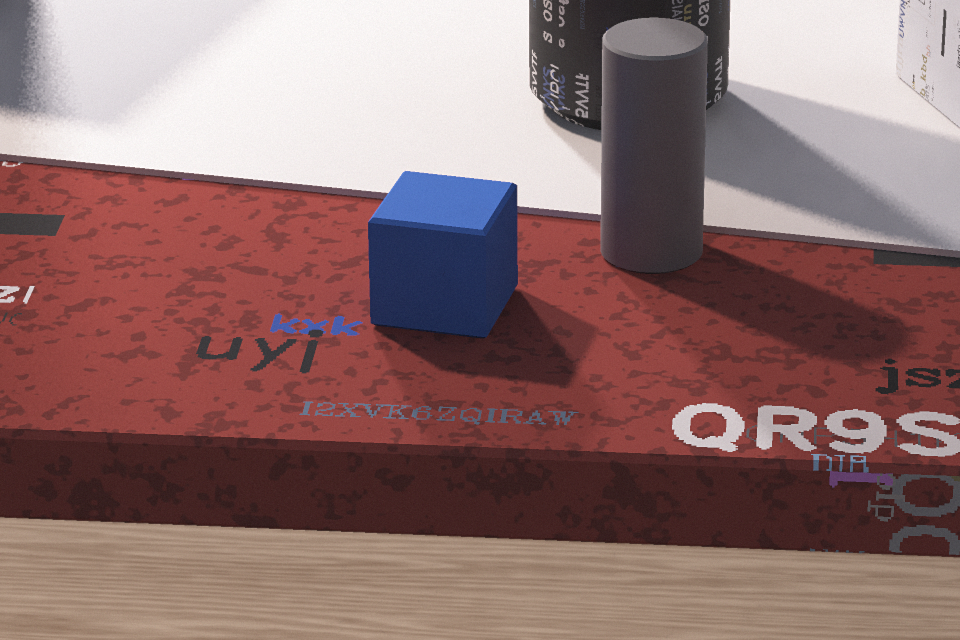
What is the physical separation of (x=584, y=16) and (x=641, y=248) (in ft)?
0.326

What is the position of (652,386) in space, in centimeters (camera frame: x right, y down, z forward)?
(4.7, 1.8, 93.5)

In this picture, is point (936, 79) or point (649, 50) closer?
point (649, 50)

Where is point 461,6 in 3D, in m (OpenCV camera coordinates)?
(-0.006, -0.107, 1.170)

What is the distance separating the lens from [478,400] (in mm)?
929

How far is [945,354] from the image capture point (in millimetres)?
950

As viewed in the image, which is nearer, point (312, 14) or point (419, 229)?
point (419, 229)

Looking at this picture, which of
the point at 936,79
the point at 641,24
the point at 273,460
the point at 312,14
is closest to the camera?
the point at 273,460

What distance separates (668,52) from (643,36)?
1.3 cm

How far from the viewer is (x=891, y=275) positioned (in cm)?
99.3

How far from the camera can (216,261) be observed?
1005 millimetres

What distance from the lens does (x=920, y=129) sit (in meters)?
1.078

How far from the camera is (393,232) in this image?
951 millimetres

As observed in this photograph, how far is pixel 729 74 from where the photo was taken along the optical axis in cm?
111.7

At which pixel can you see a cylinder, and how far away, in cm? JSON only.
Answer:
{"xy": [653, 144], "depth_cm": 97.5}

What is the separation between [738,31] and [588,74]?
0.101 metres

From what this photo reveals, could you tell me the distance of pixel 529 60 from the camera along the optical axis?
1.091 m
